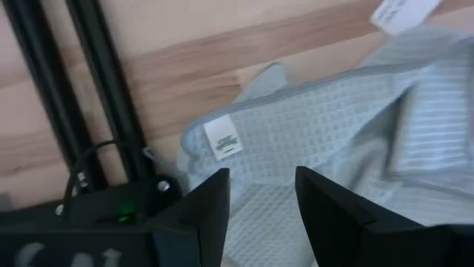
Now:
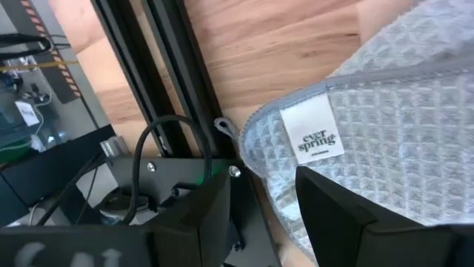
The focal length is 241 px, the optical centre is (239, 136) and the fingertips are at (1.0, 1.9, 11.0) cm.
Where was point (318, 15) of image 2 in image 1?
[214, 75]
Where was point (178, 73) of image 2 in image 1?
[114, 109]
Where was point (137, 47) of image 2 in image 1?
[68, 94]
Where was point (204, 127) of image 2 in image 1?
[134, 155]
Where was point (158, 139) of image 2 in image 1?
[75, 176]
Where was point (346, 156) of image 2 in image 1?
[244, 150]
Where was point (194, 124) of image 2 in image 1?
[124, 153]
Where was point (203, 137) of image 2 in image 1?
[131, 164]
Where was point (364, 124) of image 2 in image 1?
[252, 129]
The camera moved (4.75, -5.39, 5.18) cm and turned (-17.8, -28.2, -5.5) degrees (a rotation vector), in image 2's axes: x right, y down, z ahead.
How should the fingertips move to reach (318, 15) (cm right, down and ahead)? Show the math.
Match in image 1: (214, 75)
Lens distortion: small
Without the rotation = (214, 75) rotated by (17.8, 28.2, 5.5) degrees = (357, -22)
Shift in x = 357 - 318 = 39 px
Pixels from centre = 357 - 239 = 118 px
Depth = (focal length × move right - pixels from centre × move ahead) / shift = (241 × 4.75 - 118 × 5.18) / 39 = (1144.75 - 611.24) / 39 = 533.51 / 39 = 13.7 cm
Right of the camera = (x - centre x) × depth / focal length = (318 - 239) × 13.7 / 241 = 4.5 cm
Down from the camera = (y - centre y) × depth / focal length = (15 - 136) × 13.7 / 241 = -6.9 cm
Offset = (right, down, depth) - fingertips = (4.5, -6.9, 13.7) - (1.0, 1.9, 11.0) = (3.5, -8.8, 2.7) cm
Would the fingertips close on that exact spot? no
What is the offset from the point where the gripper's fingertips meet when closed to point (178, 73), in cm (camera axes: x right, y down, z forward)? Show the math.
Match in image 1: (114, 109)
Lens distortion: small
Without the rotation = (114, 109) rotated by (17.8, 28.2, 5.5) degrees = (245, 28)
Shift in x = 245 - 178 = 67 px
Pixels from centre = 245 - 239 = 6 px
Depth = (focal length × move right - pixels from centre × move ahead) / shift = (241 × 4.75 - 6 × 5.18) / 67 = (1144.75 - 31.08) / 67 = 1113.67 / 67 = 16.6 cm
Right of the camera = (x - centre x) × depth / focal length = (178 - 239) × 16.6 / 241 = -4.2 cm
Down from the camera = (y - centre y) × depth / focal length = (73 - 136) × 16.6 / 241 = -4.3 cm
Offset = (right, down, depth) - fingertips = (-4.2, -4.3, 16.6) - (1.0, 1.9, 11.0) = (-5.2, -6.2, 5.6) cm
Would the fingertips close on that exact spot? no
